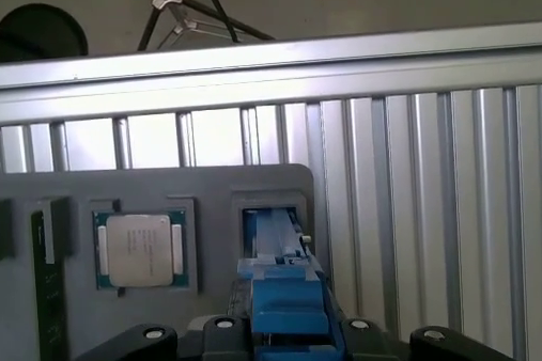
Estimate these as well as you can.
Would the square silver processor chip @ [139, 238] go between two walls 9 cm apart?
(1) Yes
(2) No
1
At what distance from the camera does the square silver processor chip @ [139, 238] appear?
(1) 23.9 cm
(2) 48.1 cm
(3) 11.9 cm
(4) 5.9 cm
1
